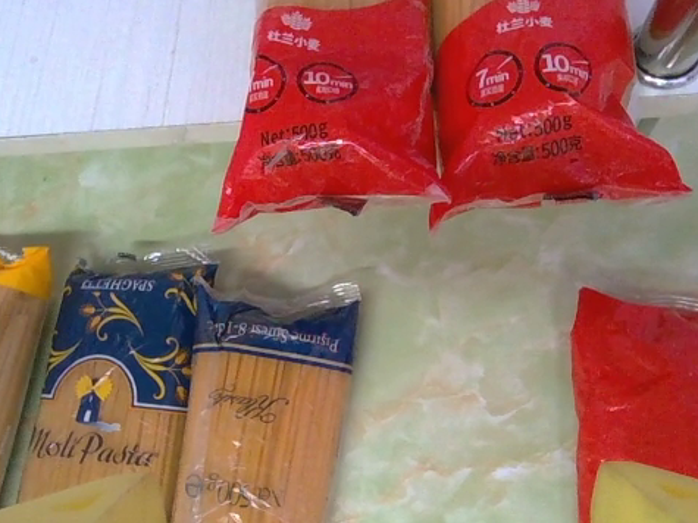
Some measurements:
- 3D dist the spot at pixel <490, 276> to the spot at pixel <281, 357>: 10.7cm
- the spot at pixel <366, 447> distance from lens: 26.4cm
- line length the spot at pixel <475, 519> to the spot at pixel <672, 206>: 17.5cm
